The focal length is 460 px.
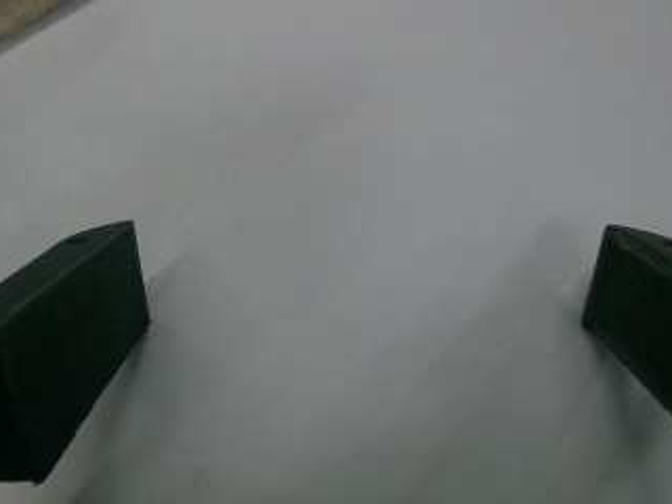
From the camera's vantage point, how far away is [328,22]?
0.13m

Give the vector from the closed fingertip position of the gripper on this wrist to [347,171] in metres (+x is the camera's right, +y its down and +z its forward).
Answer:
(-0.007, -0.022, 0.001)

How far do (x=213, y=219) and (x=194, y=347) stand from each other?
3.0 centimetres

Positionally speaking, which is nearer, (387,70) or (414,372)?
(414,372)

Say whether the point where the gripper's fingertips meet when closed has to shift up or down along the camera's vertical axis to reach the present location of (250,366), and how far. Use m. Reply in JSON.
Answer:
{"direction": "down", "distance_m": 0.021}

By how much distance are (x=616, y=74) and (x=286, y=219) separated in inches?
4.03

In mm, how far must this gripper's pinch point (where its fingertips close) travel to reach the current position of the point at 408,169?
24

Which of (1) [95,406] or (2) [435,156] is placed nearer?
(1) [95,406]

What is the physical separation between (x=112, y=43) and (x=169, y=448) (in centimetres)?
11.1

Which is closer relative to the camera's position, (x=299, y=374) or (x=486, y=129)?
(x=299, y=374)

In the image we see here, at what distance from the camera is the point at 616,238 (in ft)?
0.26

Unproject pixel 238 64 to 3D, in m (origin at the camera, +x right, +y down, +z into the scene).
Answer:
(-0.027, -0.052, 0.127)

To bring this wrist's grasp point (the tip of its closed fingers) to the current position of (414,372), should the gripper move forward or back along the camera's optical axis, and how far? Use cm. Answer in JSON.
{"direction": "back", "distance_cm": 1.9}

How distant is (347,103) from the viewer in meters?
0.12

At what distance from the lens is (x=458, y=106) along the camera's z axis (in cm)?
12.2

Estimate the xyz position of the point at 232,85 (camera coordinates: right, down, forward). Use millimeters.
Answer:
(-28, -45, 124)

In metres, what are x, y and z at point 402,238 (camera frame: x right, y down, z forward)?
(0.015, -0.003, 0.105)

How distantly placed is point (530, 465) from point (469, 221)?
0.173ft

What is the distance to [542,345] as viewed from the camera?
0.314 ft

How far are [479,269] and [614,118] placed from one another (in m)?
0.06

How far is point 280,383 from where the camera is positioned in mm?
92

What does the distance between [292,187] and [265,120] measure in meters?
0.02

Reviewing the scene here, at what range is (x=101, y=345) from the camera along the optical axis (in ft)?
0.24

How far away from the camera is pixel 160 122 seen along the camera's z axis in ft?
0.39

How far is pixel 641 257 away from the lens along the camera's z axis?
73 mm
